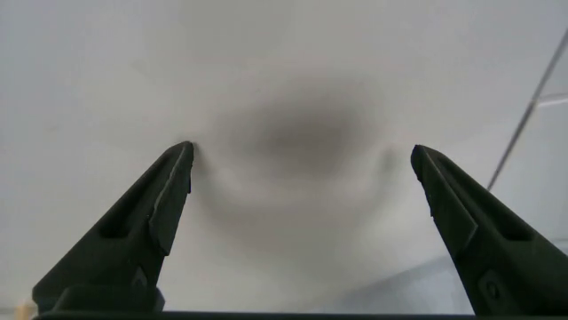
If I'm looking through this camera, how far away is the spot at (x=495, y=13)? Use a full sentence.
The depth of the spot at (x=495, y=13) is 14.6cm.
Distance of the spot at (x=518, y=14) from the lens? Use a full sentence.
The spot at (x=518, y=14) has a depth from the camera of 15.0cm.
